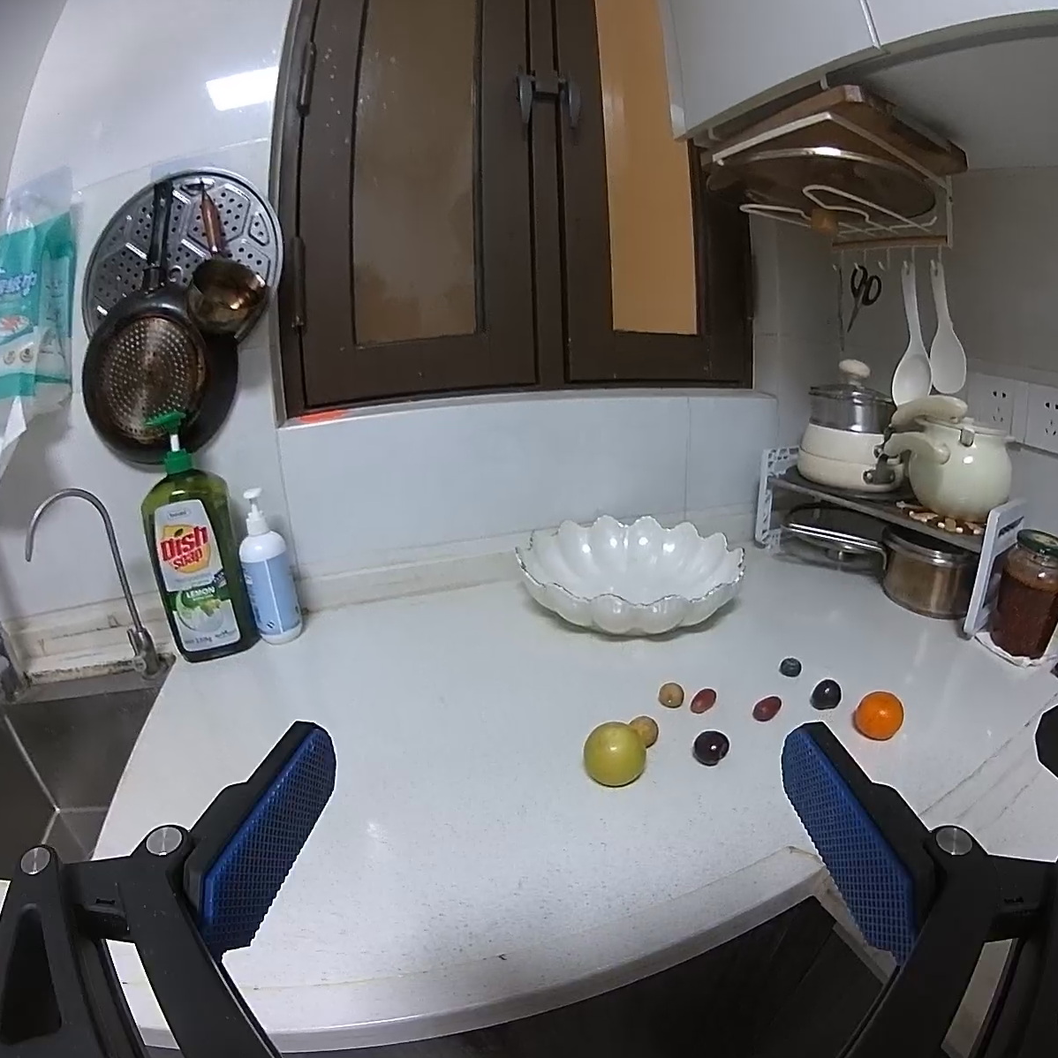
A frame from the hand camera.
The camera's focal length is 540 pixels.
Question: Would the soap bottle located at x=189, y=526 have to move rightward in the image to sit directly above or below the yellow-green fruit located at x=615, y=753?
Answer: yes

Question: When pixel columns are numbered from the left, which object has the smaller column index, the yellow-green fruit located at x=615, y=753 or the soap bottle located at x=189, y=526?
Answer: the soap bottle

